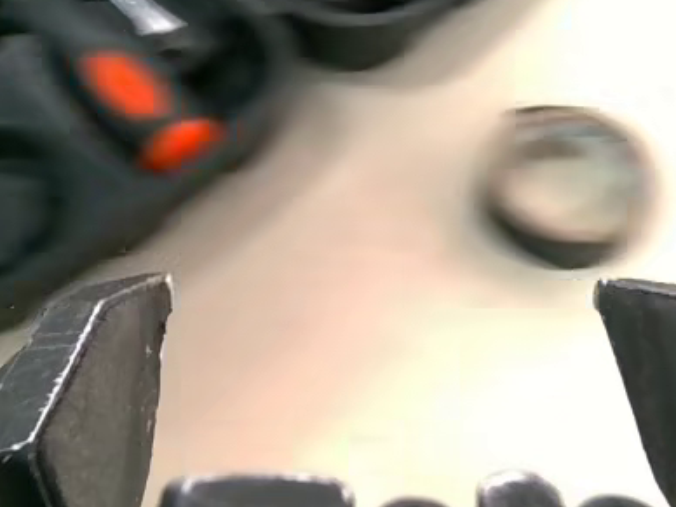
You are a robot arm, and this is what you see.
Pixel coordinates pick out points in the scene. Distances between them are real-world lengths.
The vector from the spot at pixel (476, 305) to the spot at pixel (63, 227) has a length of 118 millimeters.
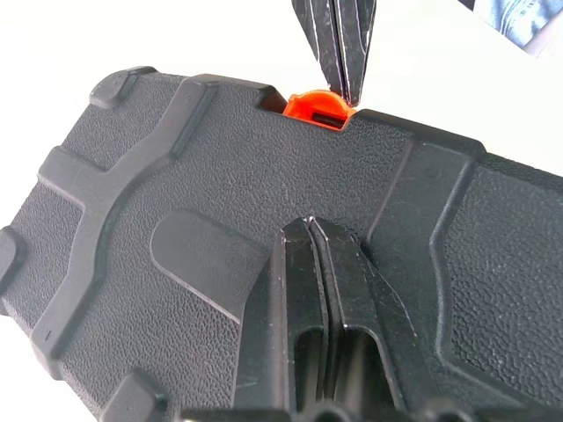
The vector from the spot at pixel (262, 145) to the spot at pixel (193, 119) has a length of 37 millimeters.
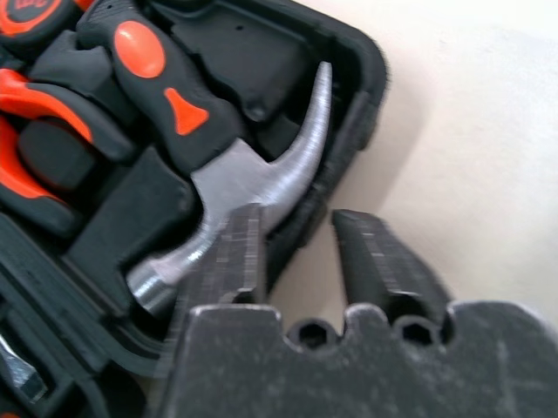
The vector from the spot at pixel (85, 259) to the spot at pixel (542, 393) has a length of 130 millimeters.
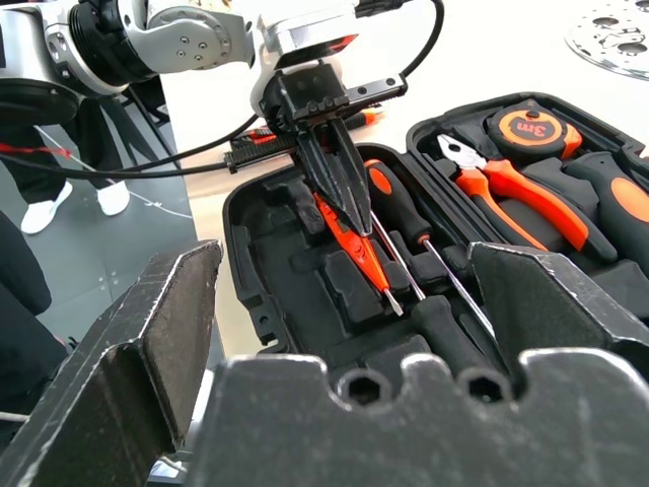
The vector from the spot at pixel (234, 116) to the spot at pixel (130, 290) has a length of 390 millimeters.
